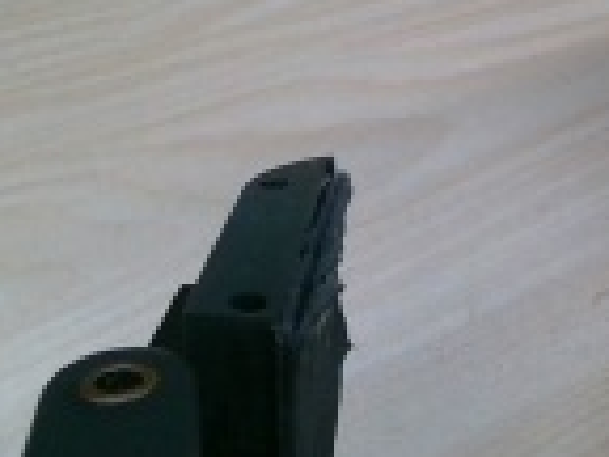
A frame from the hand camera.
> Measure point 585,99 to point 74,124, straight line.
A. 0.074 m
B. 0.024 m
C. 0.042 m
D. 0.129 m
D
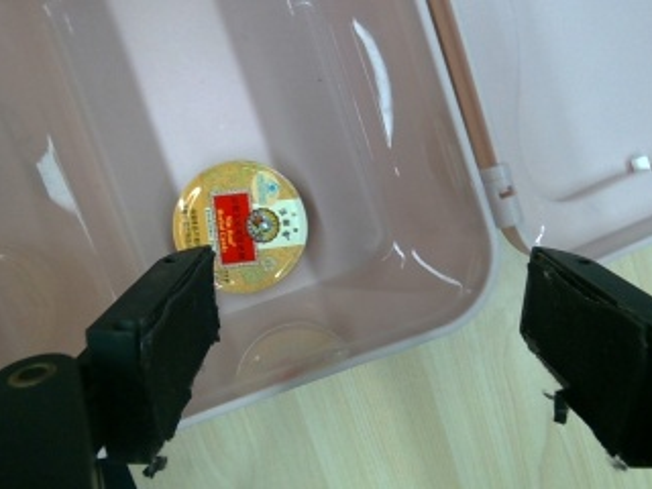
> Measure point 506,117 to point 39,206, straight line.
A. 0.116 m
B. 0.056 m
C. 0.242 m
C
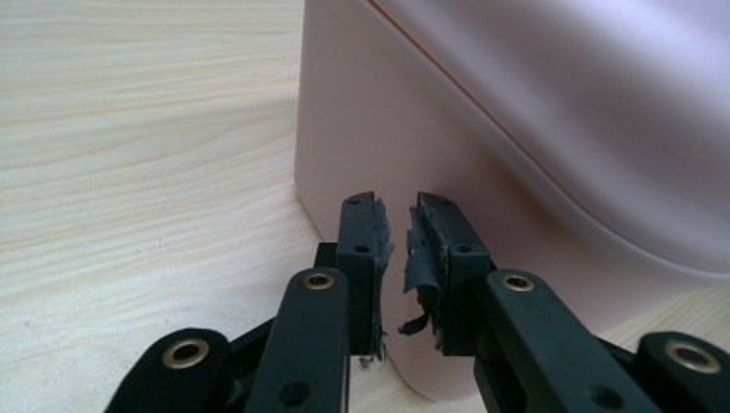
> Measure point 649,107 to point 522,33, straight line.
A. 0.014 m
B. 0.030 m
B
